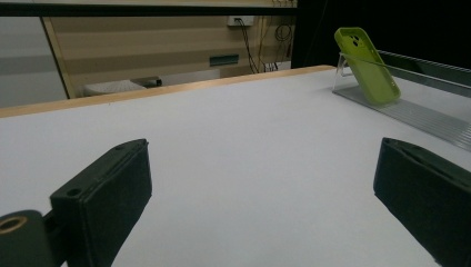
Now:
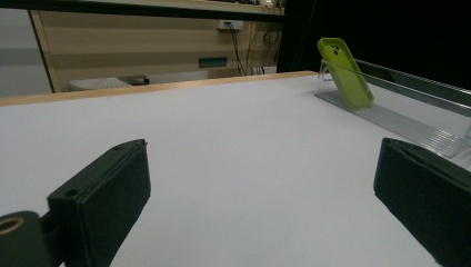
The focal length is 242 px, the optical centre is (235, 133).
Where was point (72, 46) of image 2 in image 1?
[84, 50]
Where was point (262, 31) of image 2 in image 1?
[274, 26]
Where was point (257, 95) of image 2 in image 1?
[269, 94]
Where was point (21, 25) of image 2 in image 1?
[34, 32]
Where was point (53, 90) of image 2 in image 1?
[68, 96]
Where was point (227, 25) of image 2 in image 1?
[237, 21]
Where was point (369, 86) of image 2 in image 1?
[395, 79]
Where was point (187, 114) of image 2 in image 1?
[192, 119]
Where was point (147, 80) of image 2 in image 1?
[159, 81]
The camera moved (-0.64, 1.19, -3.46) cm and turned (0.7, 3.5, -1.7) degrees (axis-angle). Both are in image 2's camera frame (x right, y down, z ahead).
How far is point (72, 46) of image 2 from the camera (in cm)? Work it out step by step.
Match in image 1: (84, 50)
Lens distortion: small
With the camera's turn undone = (84, 50) rotated by (-0.7, -3.5, 1.7) degrees = (66, 45)
Parallax in x = 66 − 72 = -6 px, too small to triangulate
Depth by eye ≈ 118.4 cm
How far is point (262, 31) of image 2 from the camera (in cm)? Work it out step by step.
Match in image 1: (274, 26)
Lens distortion: small
With the camera's turn undone = (274, 26) rotated by (-0.7, -3.5, 1.7) degrees = (262, 31)
Parallax in x = 262 − 262 = 0 px, too small to triangulate
Depth by eye ≈ 169.0 cm
